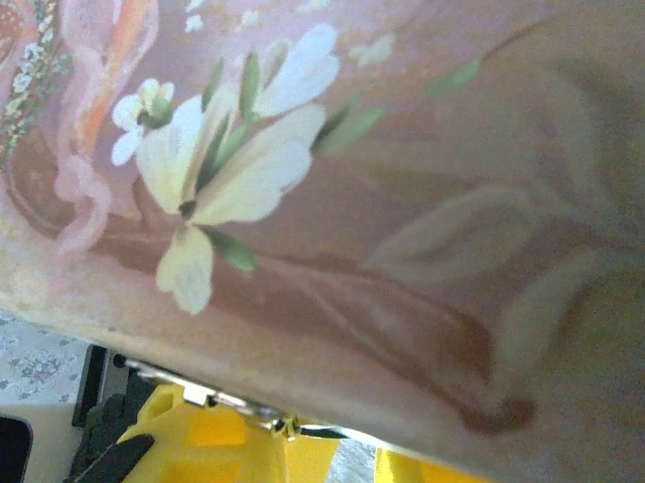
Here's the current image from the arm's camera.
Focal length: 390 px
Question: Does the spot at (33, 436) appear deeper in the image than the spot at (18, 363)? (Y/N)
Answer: N.

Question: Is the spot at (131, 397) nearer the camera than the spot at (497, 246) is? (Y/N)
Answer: N.

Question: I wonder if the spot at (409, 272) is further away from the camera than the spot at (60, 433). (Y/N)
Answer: N.

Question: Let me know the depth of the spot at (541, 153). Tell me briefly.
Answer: Close to 6.6 centimeters.

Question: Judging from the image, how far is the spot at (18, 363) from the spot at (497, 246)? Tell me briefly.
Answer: 72.0 centimeters

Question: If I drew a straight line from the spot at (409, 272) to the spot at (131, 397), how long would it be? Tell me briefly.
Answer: I get 11.9 centimeters.

